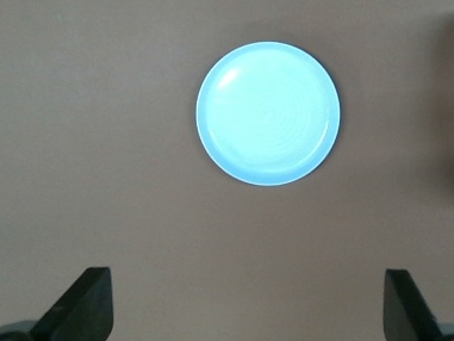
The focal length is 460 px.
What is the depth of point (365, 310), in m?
0.631
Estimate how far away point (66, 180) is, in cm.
62.8
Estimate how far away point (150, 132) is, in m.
0.619
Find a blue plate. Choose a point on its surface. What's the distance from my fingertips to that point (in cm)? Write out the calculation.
Where the fingertips would meet: at (247, 295), depth ≈ 16.4 cm
Blue plate: at (268, 100), depth ≈ 60.4 cm
Ahead = object depth - fingertip depth = 60.4 - 16.4 = 44.0 cm
Right of the fingertips ≈ 0.0 cm
Down from the fingertips ≈ -8.8 cm
Total distance = √(ahead² + right² + down²) = √(44.0² + 0.0² + (-8.8)²) = 44.9 cm
